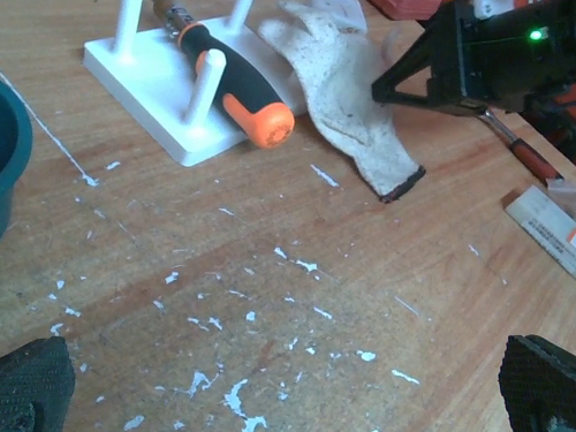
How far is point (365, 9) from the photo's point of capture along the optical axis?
0.595 meters

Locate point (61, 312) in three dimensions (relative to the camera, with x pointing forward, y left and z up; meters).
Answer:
(0.216, 0.110, -0.047)

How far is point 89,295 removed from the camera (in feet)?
0.743

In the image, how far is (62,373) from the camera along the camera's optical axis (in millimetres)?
94

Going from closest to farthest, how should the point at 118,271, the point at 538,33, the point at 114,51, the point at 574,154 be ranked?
the point at 118,271 → the point at 538,33 → the point at 114,51 → the point at 574,154

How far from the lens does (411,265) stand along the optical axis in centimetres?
33.5

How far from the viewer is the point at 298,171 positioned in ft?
1.140

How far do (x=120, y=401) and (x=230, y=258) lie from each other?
0.329 ft

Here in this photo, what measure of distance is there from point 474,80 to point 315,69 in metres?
0.114

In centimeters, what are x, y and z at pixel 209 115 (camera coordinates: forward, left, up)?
(32.0, 5.7, 7.2)

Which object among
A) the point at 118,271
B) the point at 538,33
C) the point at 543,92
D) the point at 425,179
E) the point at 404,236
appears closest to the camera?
the point at 118,271

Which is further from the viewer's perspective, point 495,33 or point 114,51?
point 114,51

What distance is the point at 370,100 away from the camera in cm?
37.2

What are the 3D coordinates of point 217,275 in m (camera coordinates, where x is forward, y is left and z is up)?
(0.263, 0.041, -0.035)

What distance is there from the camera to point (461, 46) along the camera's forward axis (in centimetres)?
28.5

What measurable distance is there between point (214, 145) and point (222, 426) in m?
0.176

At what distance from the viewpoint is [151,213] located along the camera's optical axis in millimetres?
271

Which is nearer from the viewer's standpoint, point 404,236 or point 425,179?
point 404,236

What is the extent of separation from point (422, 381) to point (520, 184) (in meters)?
0.291

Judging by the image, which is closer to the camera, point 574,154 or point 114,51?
point 114,51

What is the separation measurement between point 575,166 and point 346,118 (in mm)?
378

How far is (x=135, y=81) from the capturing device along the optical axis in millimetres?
311

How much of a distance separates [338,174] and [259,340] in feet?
0.534
